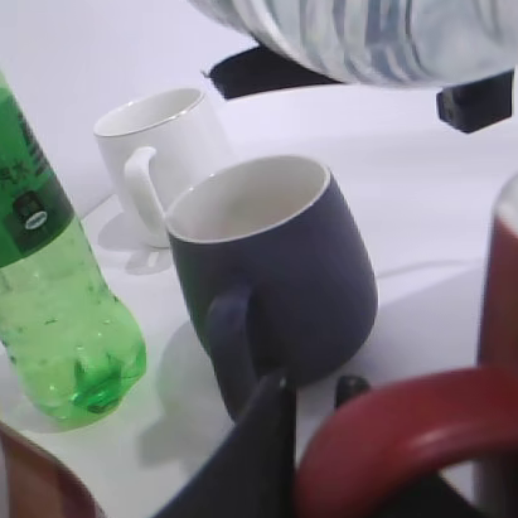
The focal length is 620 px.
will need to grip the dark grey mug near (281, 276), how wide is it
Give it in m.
0.085 meters
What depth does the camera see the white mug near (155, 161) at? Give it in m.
0.404 meters
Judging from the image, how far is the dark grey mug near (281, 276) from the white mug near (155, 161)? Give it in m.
0.190 meters
